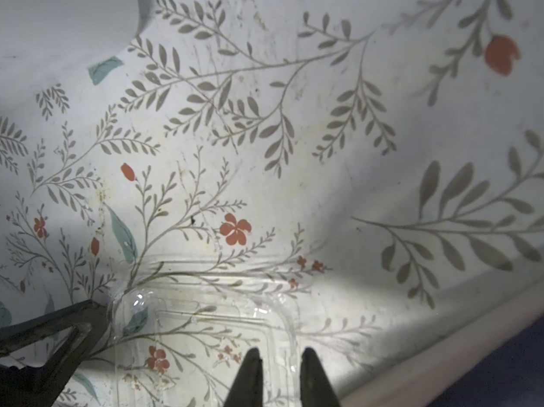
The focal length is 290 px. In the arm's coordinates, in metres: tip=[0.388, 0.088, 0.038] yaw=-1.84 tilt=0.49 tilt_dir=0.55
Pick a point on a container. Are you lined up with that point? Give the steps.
Container: at (185, 332)
Spot straight below the gripper: (311, 319)
Error right in the image ≈ -0.067 m
Error up in the image ≈ -0.022 m
Image right, in the arm's axes = (cos(yaw), sin(yaw)) = (cos(-1.84), sin(-1.84)) = (-0.266, -0.964)
Image up, in the arm's axes = (-sin(yaw), cos(yaw)) = (0.964, -0.266)
Move = error right × image right + error up × image up = -0.067 × (-0.266, -0.964) + (-0.022) × (0.964, -0.266) = (-0.003, 0.070) m
Target = tip + move = (0.388, 0.088) + (-0.003, 0.070) = (0.385, 0.158) m
Length of the move = √((-0.003)² + 0.070²) = 0.070 m
Lined up (within 0.02 m)? 0.070 ≥ 0.02, so no
